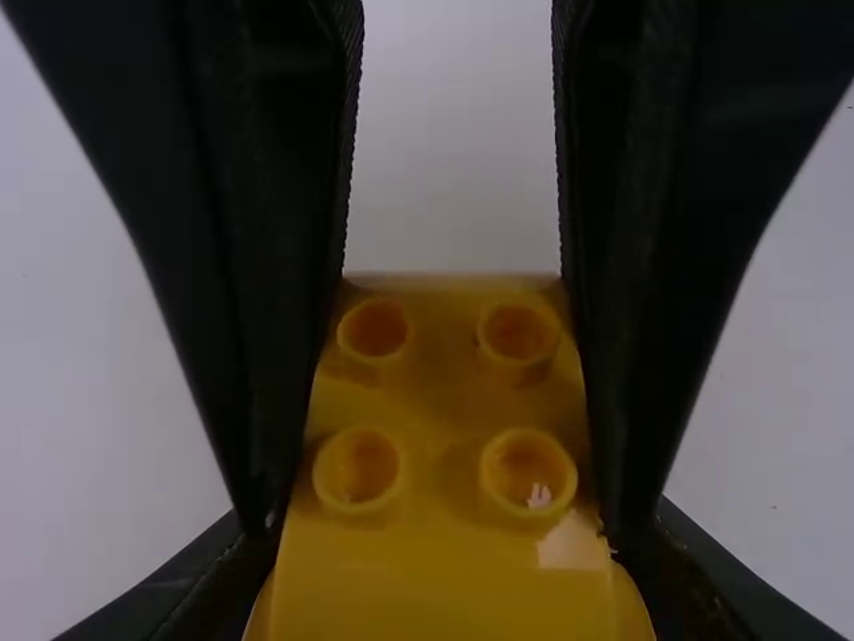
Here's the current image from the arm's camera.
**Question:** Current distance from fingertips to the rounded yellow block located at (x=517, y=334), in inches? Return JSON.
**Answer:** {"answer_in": 1.7}

